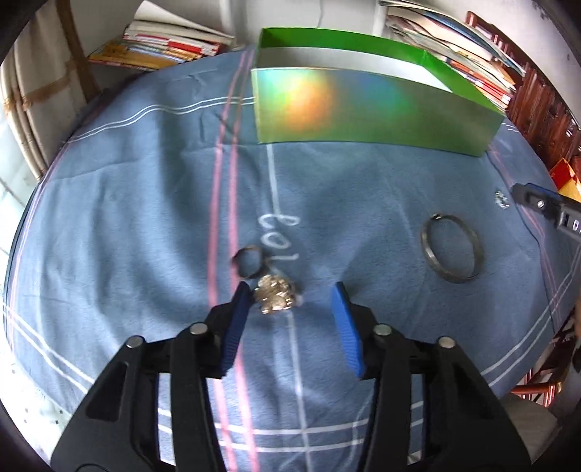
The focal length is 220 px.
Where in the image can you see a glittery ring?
[276,294]

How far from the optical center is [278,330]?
11.5 centimetres

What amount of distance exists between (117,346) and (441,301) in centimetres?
22.0

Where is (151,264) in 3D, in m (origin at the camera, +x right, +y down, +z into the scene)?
(-0.095, 0.024, 0.132)

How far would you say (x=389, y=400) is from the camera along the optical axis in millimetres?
43

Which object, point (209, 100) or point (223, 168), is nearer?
point (223, 168)

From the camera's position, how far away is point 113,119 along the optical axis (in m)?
0.24

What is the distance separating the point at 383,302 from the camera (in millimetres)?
123

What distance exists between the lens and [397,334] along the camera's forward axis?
0.232ft

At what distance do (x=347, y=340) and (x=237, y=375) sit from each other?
0.07 metres

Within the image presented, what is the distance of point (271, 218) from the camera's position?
151 millimetres

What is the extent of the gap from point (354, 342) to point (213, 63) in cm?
43.6

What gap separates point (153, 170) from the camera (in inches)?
6.76

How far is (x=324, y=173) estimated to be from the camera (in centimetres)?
17.1

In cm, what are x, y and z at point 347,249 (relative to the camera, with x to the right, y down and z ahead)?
(3.7, 1.2, 14.0)

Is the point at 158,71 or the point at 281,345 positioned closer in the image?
the point at 281,345

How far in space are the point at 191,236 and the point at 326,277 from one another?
9.3 cm

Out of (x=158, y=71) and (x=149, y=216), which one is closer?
(x=149, y=216)
